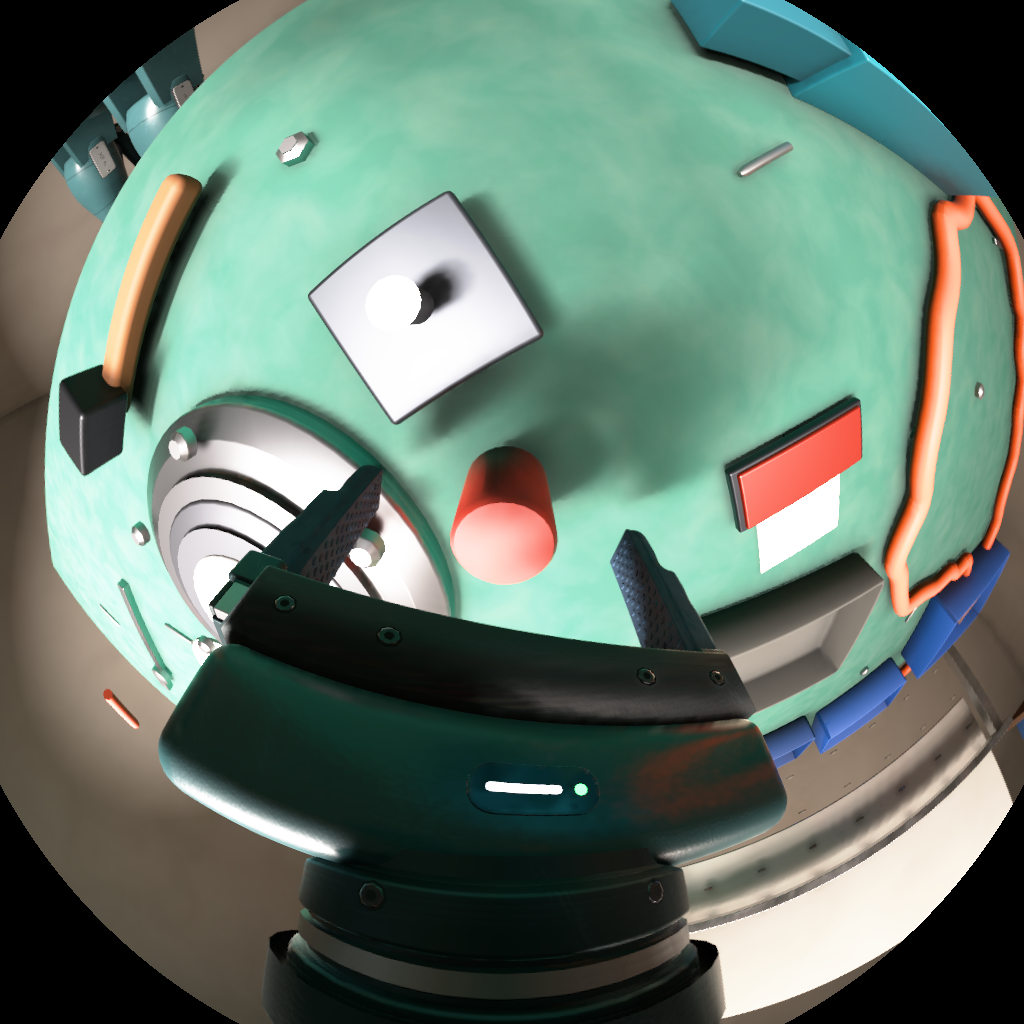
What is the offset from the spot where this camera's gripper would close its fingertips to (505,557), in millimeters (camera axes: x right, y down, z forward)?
(1, 17, -4)

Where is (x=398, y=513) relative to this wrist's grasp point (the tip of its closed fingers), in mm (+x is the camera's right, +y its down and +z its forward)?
(-59, -2, 33)

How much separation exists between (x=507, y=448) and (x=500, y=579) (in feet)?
0.229

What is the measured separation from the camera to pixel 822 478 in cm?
17.4

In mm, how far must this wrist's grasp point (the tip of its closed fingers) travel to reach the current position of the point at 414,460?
71

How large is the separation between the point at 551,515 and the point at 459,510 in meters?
0.038

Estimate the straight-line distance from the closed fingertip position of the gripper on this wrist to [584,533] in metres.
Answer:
0.079

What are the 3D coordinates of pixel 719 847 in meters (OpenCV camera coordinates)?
(0.034, 0.056, 0.031)

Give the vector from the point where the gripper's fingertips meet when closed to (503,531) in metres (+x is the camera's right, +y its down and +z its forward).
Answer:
(0.000, 0.005, -0.011)

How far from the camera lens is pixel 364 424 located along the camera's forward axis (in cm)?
17.9

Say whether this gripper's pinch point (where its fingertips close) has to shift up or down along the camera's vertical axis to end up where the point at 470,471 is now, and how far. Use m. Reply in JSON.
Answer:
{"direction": "up", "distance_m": 0.024}

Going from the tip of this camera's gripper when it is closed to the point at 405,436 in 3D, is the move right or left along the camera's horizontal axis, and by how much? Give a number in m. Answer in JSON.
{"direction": "left", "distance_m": 0.055}

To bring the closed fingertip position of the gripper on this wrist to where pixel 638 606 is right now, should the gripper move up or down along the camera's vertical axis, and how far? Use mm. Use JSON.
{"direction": "down", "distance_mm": 34}

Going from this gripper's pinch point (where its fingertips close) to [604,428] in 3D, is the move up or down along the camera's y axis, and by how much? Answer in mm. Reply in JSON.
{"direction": "up", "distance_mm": 48}

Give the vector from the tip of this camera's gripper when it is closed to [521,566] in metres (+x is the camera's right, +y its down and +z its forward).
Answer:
(0.008, 0.021, -0.002)

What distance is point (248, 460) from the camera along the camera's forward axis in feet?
0.516

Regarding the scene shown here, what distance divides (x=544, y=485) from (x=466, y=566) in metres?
0.053

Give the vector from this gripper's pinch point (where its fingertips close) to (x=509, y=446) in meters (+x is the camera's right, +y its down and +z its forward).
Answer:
(0.002, -0.038, 0.033)

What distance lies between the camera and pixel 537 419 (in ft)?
0.585

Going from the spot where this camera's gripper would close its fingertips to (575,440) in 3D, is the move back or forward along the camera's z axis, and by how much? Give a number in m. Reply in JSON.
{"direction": "forward", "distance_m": 0.031}
